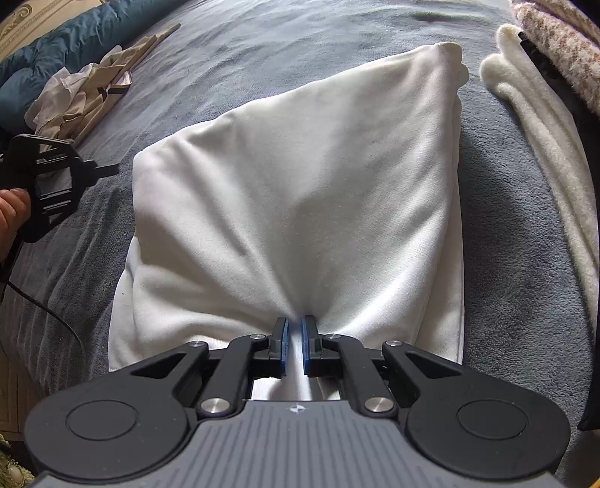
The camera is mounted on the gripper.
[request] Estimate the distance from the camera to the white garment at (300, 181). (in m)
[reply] 0.156m.
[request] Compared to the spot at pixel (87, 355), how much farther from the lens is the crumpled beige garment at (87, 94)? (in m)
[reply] 0.241m.
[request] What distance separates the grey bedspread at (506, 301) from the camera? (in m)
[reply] 0.135m.
